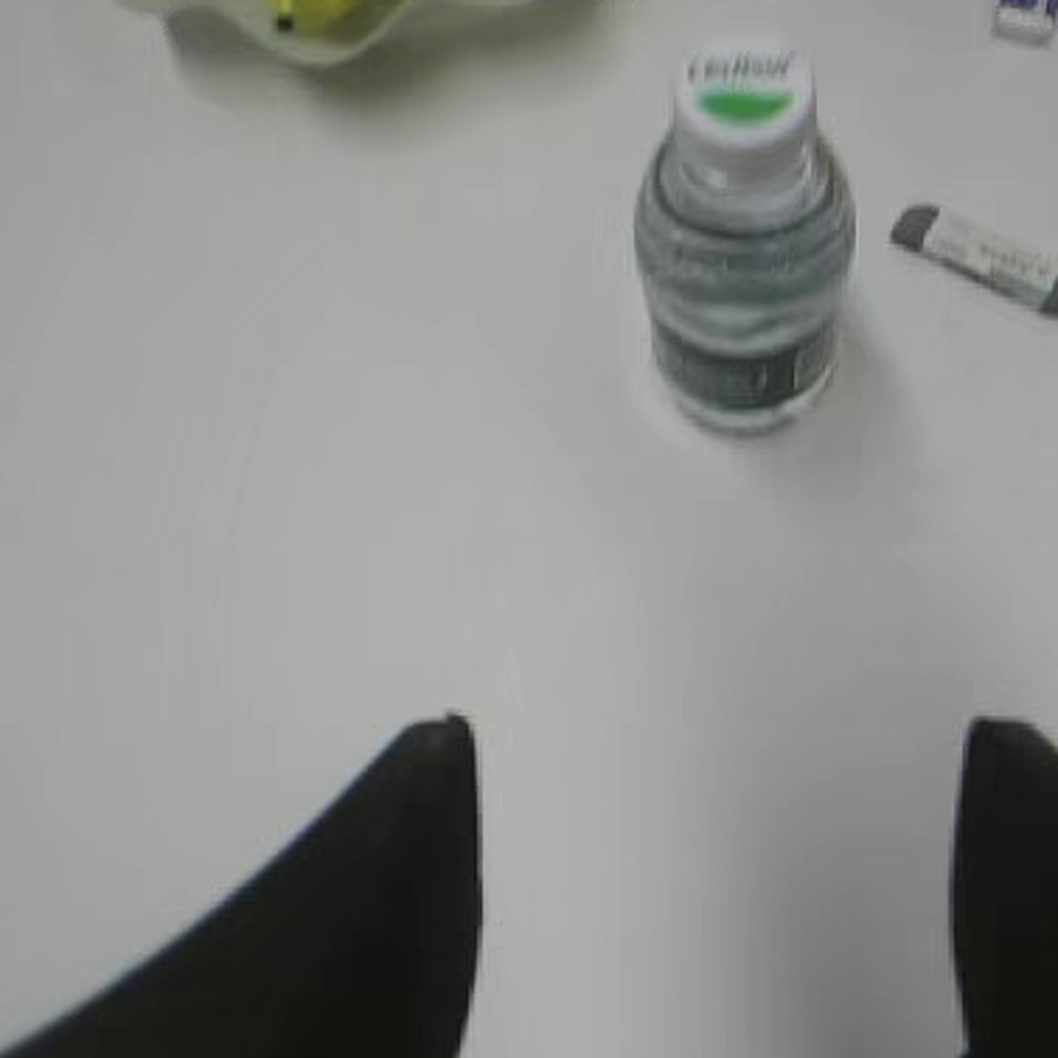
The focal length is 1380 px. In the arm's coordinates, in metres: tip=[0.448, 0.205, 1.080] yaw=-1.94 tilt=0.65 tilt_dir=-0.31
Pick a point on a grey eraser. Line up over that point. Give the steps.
Grey eraser: at (989, 259)
Where the gripper would land: (735, 848)
Offset right in the image ~ 0.084 m
Offset up in the image ~ 0.187 m
Image right, in the arm's axes = (cos(yaw), sin(yaw)) = (cos(-1.94), sin(-1.94)) = (-0.361, -0.933)
Image up, in the arm's axes = (-sin(yaw), cos(yaw)) = (0.933, -0.361)
Move = offset right * image right + offset up * image up = 0.084 * (-0.361, -0.933) + 0.187 * (0.933, -0.361) = (0.144, -0.146) m
Target = tip + move = (0.448, 0.205) + (0.144, -0.146) = (0.592, 0.059) m
Distance to move = sqrt(0.144**2 + (-0.146)**2) = 0.205 m
Already lined up (within 0.02 m)? 0.205 >= 0.02, so no
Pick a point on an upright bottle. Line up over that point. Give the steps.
Upright bottle: at (745, 248)
Where the gripper would land: (735, 848)
Offset right in the image ~ 0.003 m
Offset up in the image ~ 0.135 m
Image right, in the arm's axes = (cos(yaw), sin(yaw)) = (cos(-1.94), sin(-1.94)) = (-0.361, -0.933)
Image up, in the arm's axes = (-sin(yaw), cos(yaw)) = (0.933, -0.361)
Move = offset right * image right + offset up * image up = 0.003 * (-0.361, -0.933) + 0.135 * (0.933, -0.361) = (0.125, -0.052) m
Target = tip + move = (0.448, 0.205) + (0.125, -0.052) = (0.573, 0.153) m
Distance to move = sqrt(0.125**2 + (-0.052)**2) = 0.135 m
Already lined up (within 0.02 m)? 0.135 >= 0.02, so no
